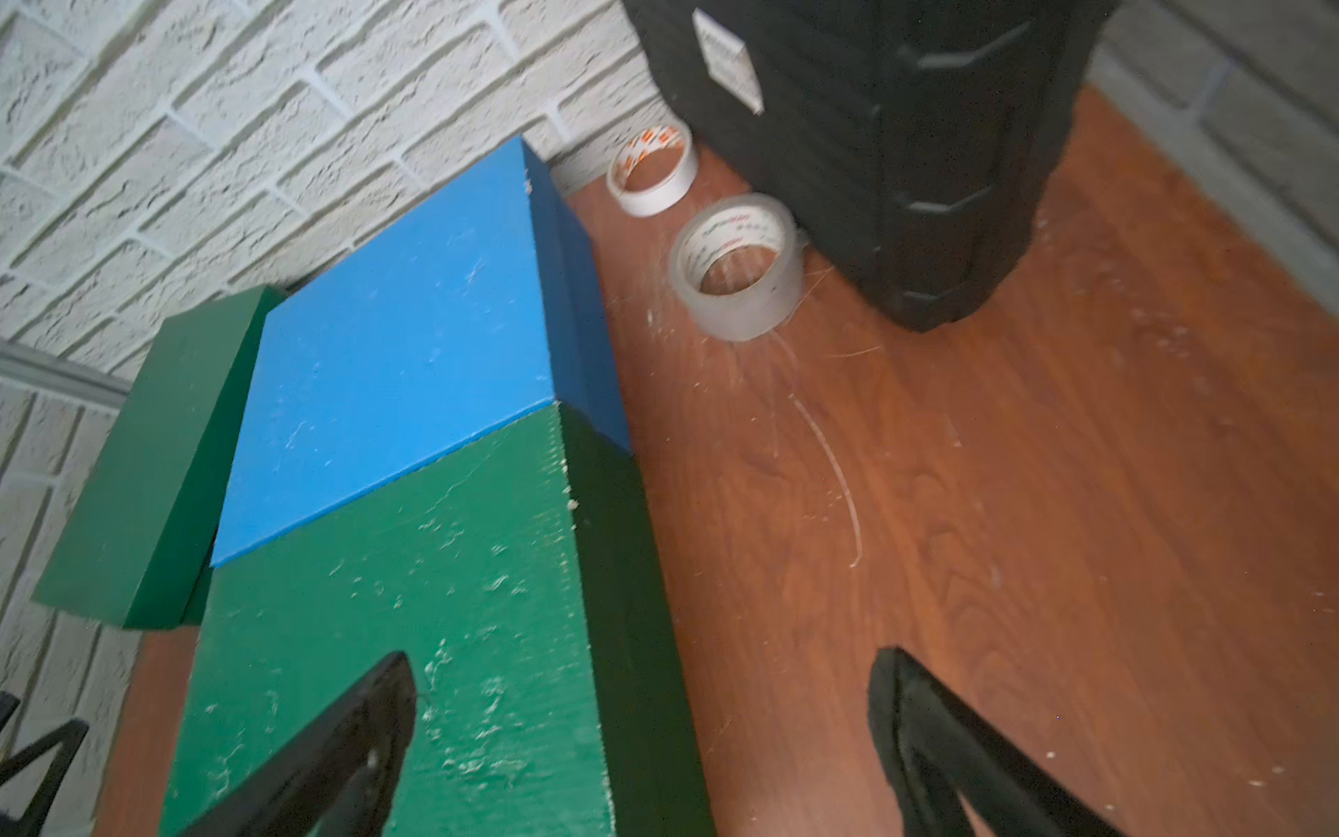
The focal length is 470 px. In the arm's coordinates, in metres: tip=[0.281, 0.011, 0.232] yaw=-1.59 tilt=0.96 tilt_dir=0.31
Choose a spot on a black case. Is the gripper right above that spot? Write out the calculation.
Black case: pixel (904, 141)
Going straight down, the gripper lands at: (807, 655)
Offset right in the picture ≈ 0.081 m
Offset up in the picture ≈ 0.178 m
Picture right, in the arm's axes = (cos(yaw), sin(yaw)) = (cos(-1.59), sin(-1.59)) = (-0.019, -1.000)
Picture up, in the arm's axes = (-sin(yaw), cos(yaw)) = (1.000, -0.019)
Move = offset right × picture right + offset up × picture up = 0.081 × (-0.019, -1.000) + 0.178 × (1.000, -0.019) = (0.176, -0.084) m
Goal = tip + move = (0.281, 0.011) + (0.176, -0.084) = (0.457, -0.073) m
Length of the move = √(0.176² + (-0.084)²) = 0.195 m
Lined up (within 0.02 m)? 0.195 ≥ 0.02, so no
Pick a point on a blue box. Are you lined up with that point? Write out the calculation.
Blue box: pixel (448, 329)
Going straight down, the gripper lands at: (807, 655)
Offset right in the picture ≈ -0.215 m
Offset up in the picture ≈ 0.200 m
Picture right, in the arm's axes = (cos(yaw), sin(yaw)) = (cos(-1.59), sin(-1.59)) = (-0.019, -1.000)
Picture up, in the arm's axes = (-sin(yaw), cos(yaw)) = (1.000, -0.019)
Move = offset right × picture right + offset up × picture up = -0.215 × (-0.019, -1.000) + 0.200 × (1.000, -0.019) = (0.204, 0.211) m
Goal = tip + move = (0.281, 0.011) + (0.204, 0.211) = (0.485, 0.222) m
Length of the move = √(0.204² + 0.211²) = 0.293 m
Lined up (within 0.02 m)? 0.293 ≥ 0.02, so no
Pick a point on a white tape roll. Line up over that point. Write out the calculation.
White tape roll: pixel (750, 219)
Going straight down, the gripper lands at: (807, 655)
Offset right in the picture ≈ -0.003 m
Offset up in the picture ≈ 0.290 m
Picture right, in the arm's axes = (cos(yaw), sin(yaw)) = (cos(-1.59), sin(-1.59)) = (-0.019, -1.000)
Picture up, in the arm's axes = (-sin(yaw), cos(yaw)) = (1.000, -0.019)
Move = offset right × picture right + offset up × picture up = -0.003 × (-0.019, -1.000) + 0.290 × (1.000, -0.019) = (0.290, -0.003) m
Goal = tip + move = (0.281, 0.011) + (0.290, -0.003) = (0.571, 0.008) m
Length of the move = √(0.290² + (-0.003)²) = 0.290 m
Lined up before the move (within 0.02 m)? 0.290 ≥ 0.02, so no
